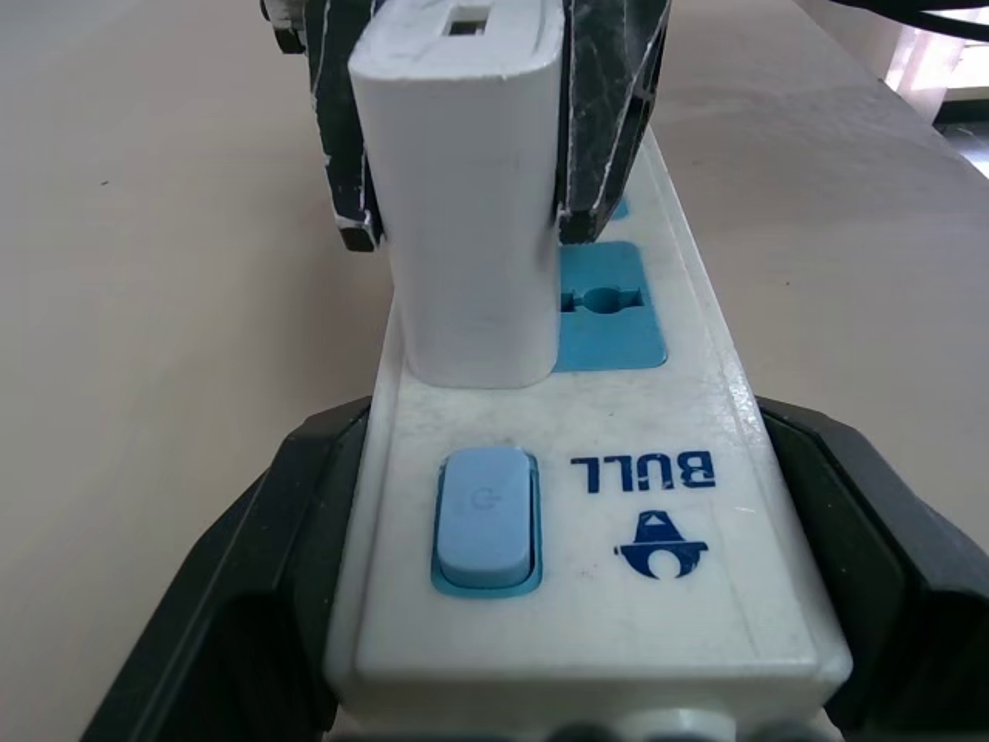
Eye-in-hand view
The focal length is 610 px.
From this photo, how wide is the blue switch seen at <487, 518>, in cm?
Approximately 1.2 cm
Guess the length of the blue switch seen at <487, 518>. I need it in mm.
Approximately 18 mm
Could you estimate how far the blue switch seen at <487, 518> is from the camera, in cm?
Approximately 7.3 cm
